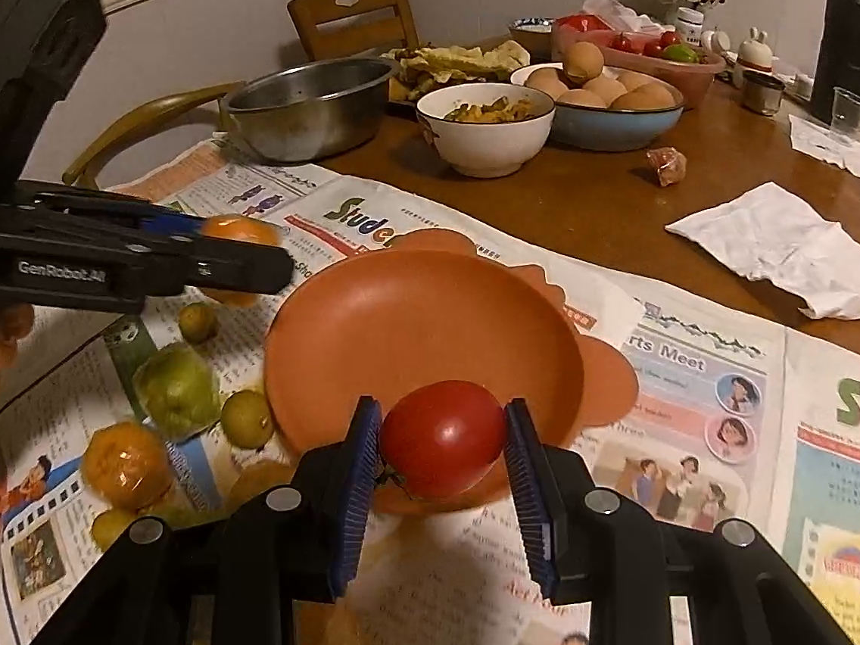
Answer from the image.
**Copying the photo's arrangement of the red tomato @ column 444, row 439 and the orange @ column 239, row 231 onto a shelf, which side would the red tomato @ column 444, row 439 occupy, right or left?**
Right

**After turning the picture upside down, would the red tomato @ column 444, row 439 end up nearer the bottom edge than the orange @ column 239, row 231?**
No

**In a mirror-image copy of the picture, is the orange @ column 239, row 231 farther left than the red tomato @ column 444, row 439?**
No

